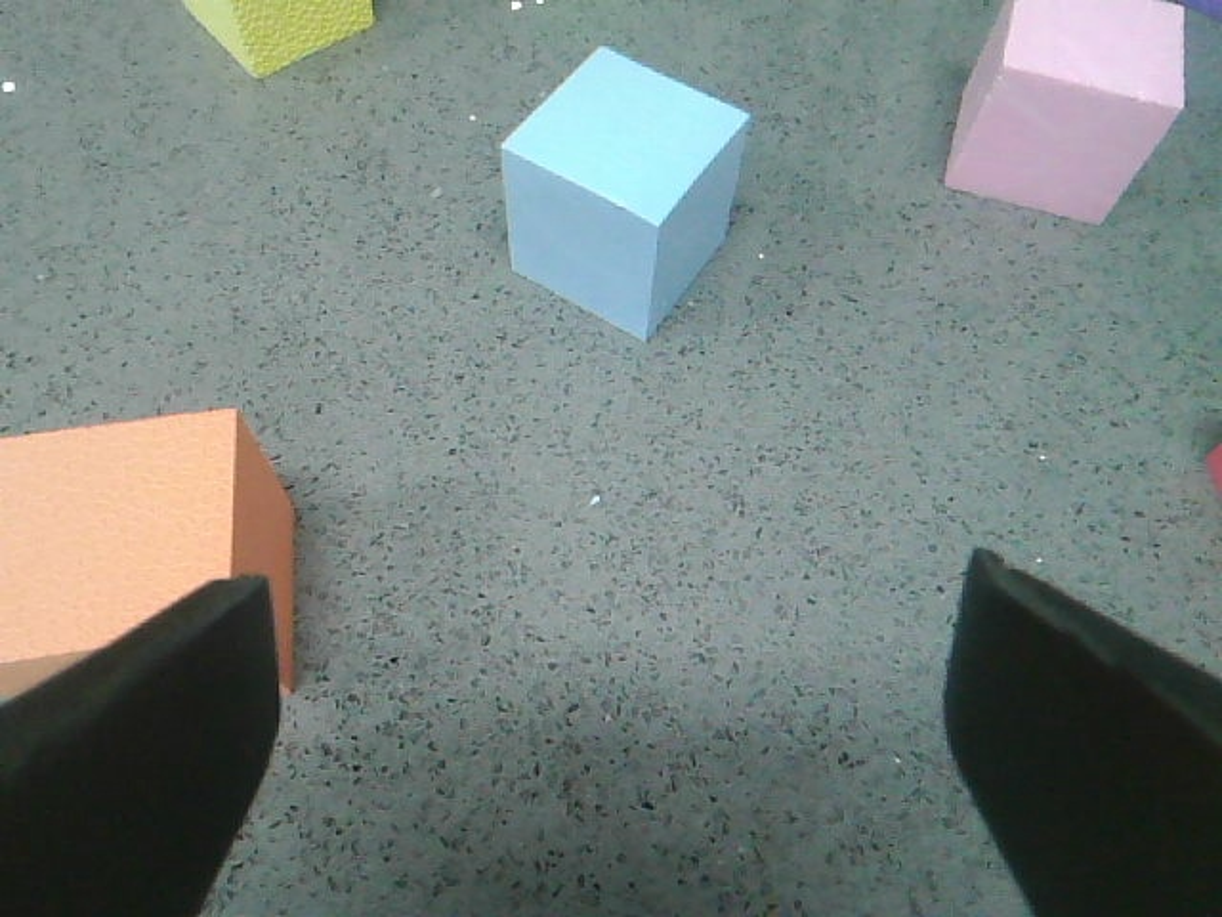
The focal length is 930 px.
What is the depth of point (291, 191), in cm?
36.5
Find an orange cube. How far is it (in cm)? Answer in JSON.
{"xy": [128, 514], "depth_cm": 22.8}
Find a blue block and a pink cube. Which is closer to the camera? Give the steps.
Blue block: pixel (621, 167), depth ≈ 29.6 cm
Pink cube: pixel (1075, 86), depth ≈ 32.7 cm
Compare the depths: 29.6 < 32.7
Answer: blue block
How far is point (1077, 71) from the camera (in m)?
0.329
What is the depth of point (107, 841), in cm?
7.0
